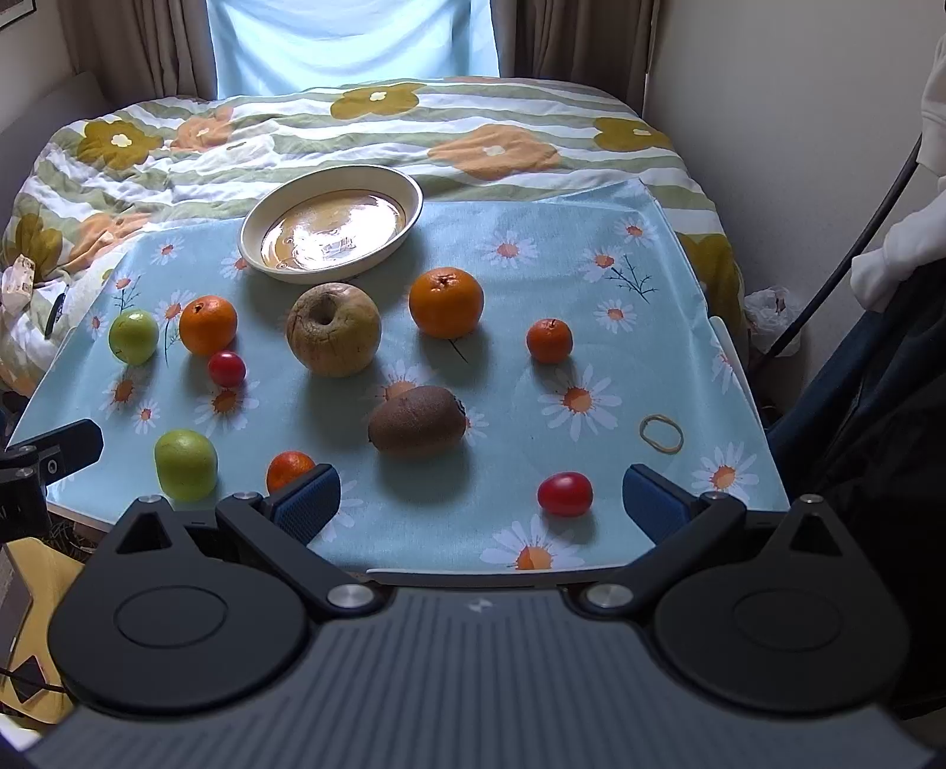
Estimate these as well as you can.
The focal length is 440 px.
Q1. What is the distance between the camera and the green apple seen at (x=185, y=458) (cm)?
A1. Its depth is about 24.7 cm.

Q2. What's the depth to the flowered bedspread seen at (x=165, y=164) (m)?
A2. 0.941 m.

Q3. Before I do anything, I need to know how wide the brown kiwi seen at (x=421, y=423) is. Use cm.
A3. Just about 4.5 cm.

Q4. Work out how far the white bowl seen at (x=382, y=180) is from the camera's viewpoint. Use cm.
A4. Somewhere near 47.1 cm.

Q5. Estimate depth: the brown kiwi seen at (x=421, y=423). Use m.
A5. Its depth is about 0.282 m.

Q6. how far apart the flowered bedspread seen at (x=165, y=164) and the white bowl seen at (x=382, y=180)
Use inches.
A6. Estimated: 39.0 in.

